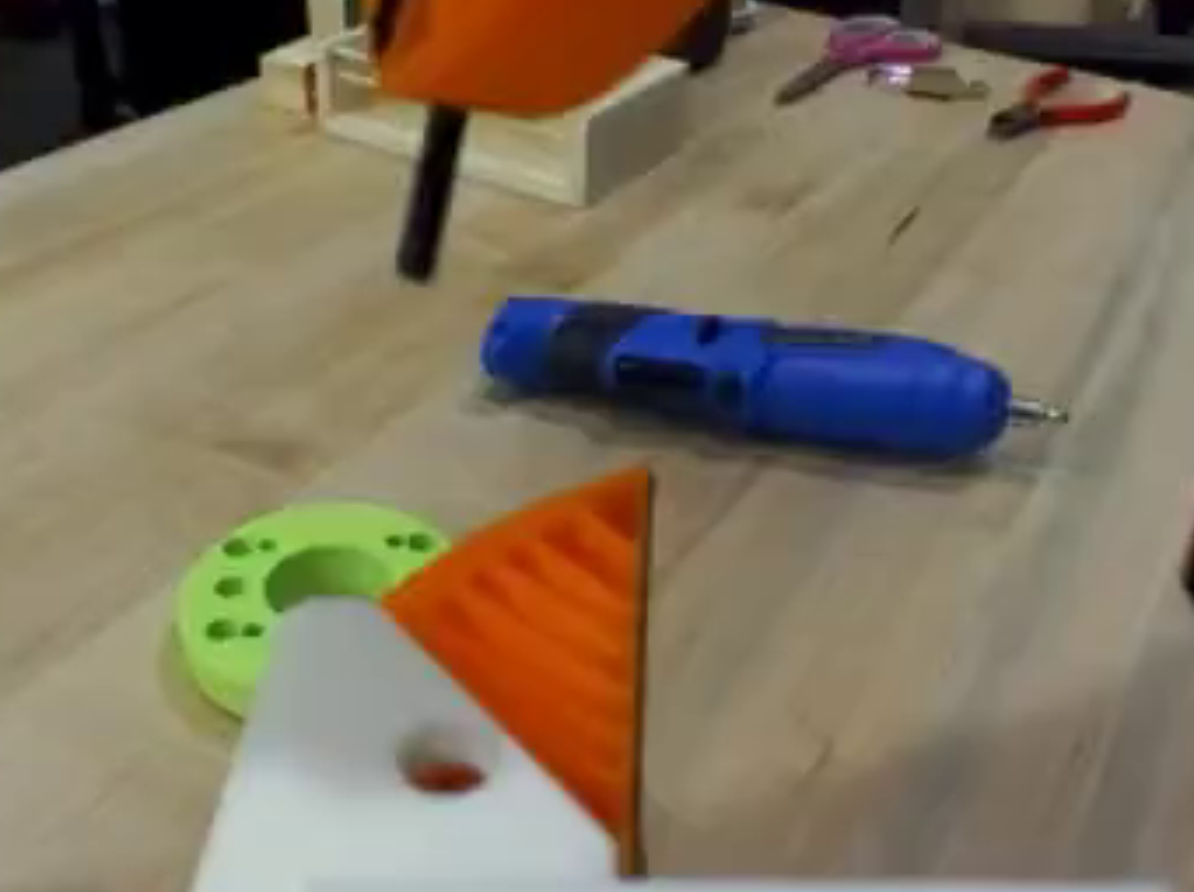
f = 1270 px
Q: how wide is the blue screwdriver, more than 8 centimeters? Return a boolean.
A: False
Q: How long is the blue screwdriver in reality? Use centimeters. Tell me briefly.
A: The estimated length of the blue screwdriver is 23.6 centimeters.
Q: How distant is the blue screwdriver at (810, 383) from the bright green disc at (334, 547)? Use centimeters. Use a full sentence.
A: The estimated distance from the blue screwdriver at (810, 383) to the bright green disc at (334, 547) is 18.7 centimeters.
Q: Along the viewing direction, how far away is the wooden block at (568, 155)? Use centimeters. Use a full sentence.
A: From the viewpoint of this photo, the wooden block at (568, 155) is 66.7 centimeters away.
